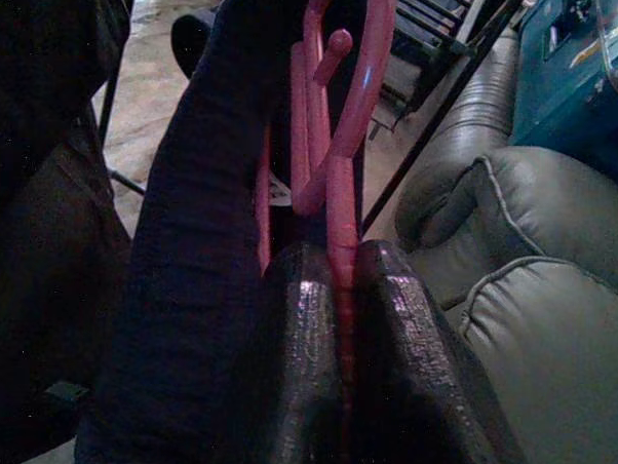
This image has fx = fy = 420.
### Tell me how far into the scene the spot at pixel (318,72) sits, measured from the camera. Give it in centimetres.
12.8 centimetres

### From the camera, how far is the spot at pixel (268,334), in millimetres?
65 millimetres

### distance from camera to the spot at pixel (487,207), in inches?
18.8 inches

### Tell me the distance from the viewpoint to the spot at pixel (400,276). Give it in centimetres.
7.2 centimetres

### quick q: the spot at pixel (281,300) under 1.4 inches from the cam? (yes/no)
No

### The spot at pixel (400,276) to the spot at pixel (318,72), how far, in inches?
3.2 inches

